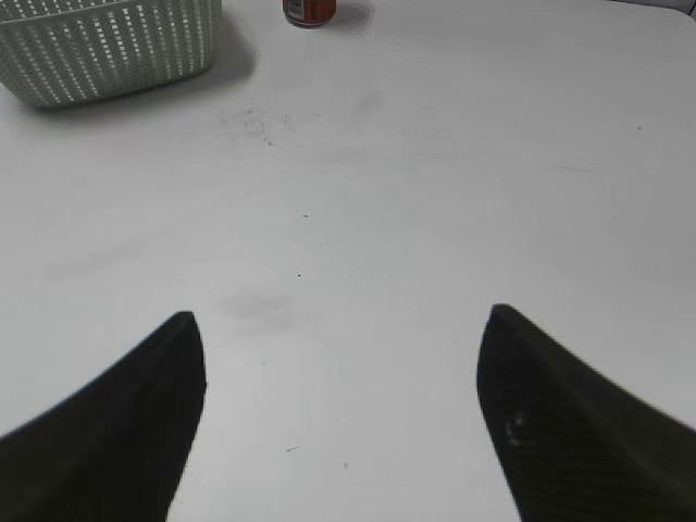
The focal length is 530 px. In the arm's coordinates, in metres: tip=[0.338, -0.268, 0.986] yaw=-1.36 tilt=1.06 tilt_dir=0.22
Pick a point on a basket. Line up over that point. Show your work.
Basket: pixel (69, 51)
Spot straight below the gripper: (347, 513)
Error right in the picture: about -0.204 m
Error up in the picture: about 0.310 m
Picture right, in the arm's axes = (cos(yaw), sin(yaw)) = (cos(-1.36), sin(-1.36)) = (0.209, -0.978)
Picture up, in the arm's axes = (-sin(yaw), cos(yaw)) = (0.978, 0.209)
Move = error right * picture right + error up * picture up = -0.204 * (0.209, -0.978) + 0.310 * (0.978, 0.209) = (0.261, 0.264) m
New position = tip + move = (0.338, -0.268) + (0.261, 0.264) = (0.599, -0.004) m
Distance to move = sqrt(0.261^2 + 0.264^2) = 0.371 m
Already lined up (within 0.02 m)? 0.371 >= 0.02, so no
